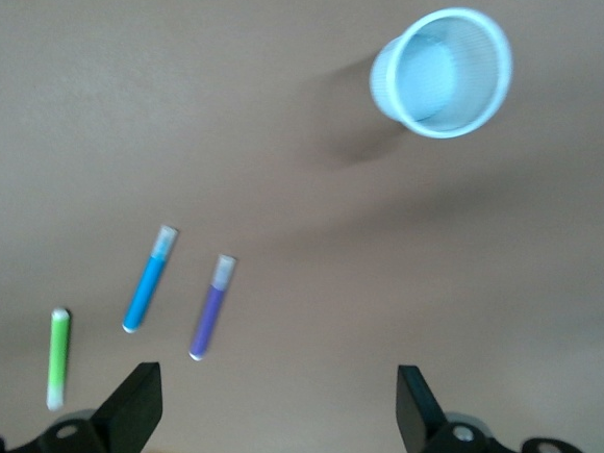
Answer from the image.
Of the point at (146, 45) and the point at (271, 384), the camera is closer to the point at (146, 45).
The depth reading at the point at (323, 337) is 0.473 m.
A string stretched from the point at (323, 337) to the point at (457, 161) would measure 0.247 m.
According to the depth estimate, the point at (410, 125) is 0.305 m from the camera.
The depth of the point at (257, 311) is 0.460 m.
